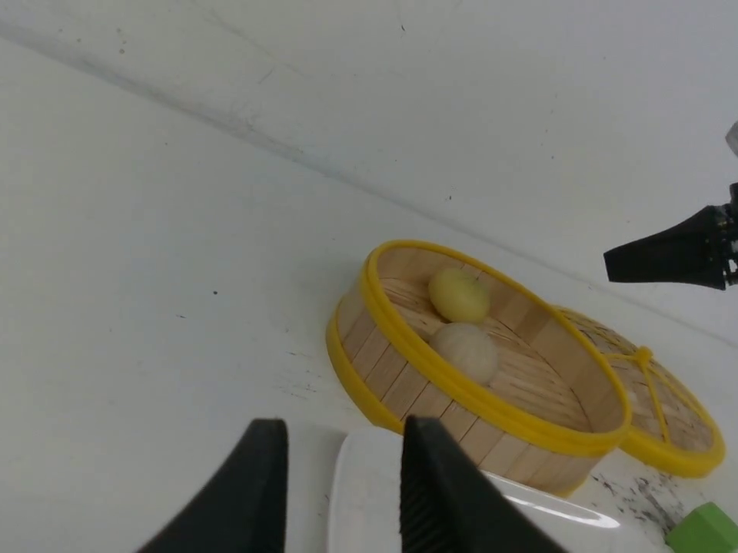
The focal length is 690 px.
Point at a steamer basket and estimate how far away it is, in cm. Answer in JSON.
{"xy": [536, 423], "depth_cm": 43.7}
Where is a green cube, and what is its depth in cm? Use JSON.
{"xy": [706, 532], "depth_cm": 49.9}
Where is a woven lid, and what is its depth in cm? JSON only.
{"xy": [673, 440], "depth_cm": 61.9}
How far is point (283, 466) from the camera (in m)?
0.10
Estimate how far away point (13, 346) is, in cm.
36.9
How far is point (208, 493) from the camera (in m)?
0.09
